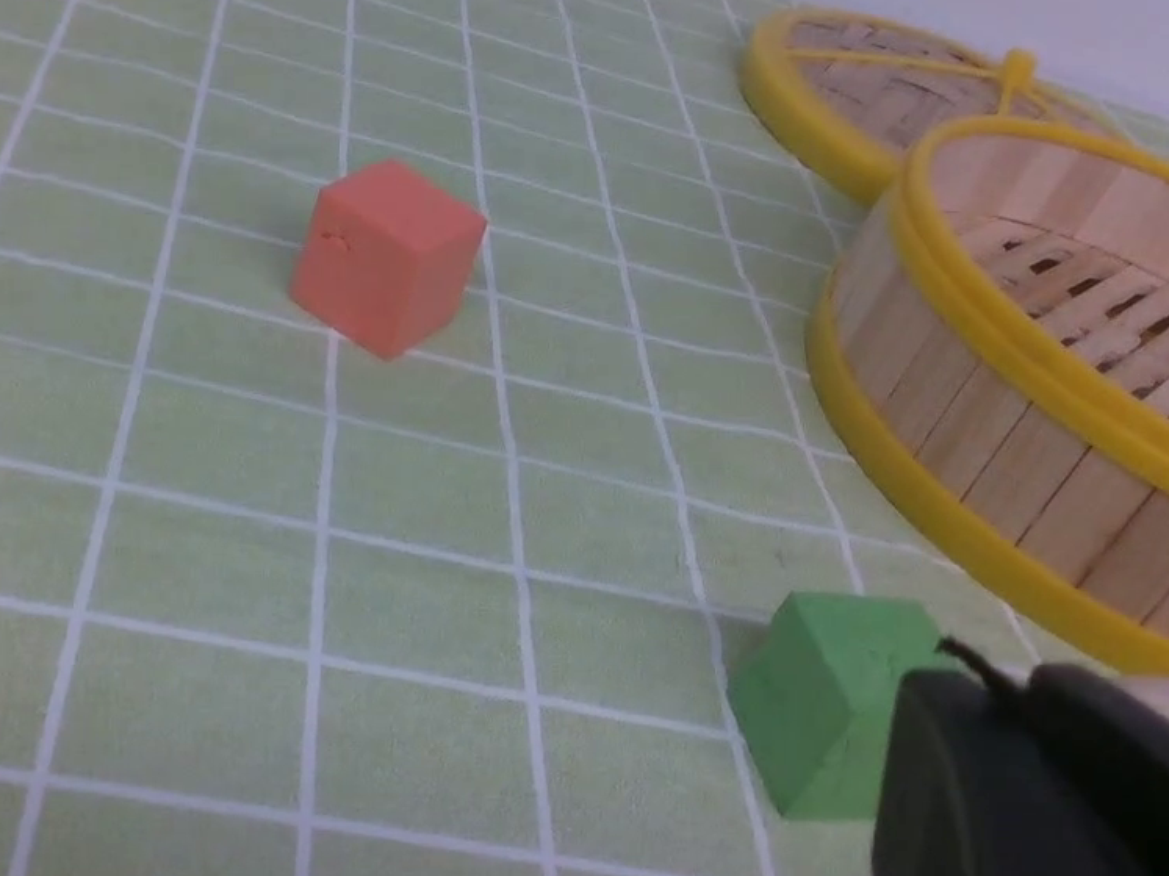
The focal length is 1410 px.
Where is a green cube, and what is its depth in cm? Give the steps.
Location: (828, 714)
Edge pixels: (769, 799), (888, 598)
Size in the image = √((888 - 769)² + (799 - 598)²) = 234 px
True size ≈ 5.2 cm
Distance from the camera = focal length × true size / size in the image = 1410 × 5.2 / 234 = 31.3 cm
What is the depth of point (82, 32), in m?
0.483
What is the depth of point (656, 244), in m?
0.506
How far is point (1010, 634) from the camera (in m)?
0.385
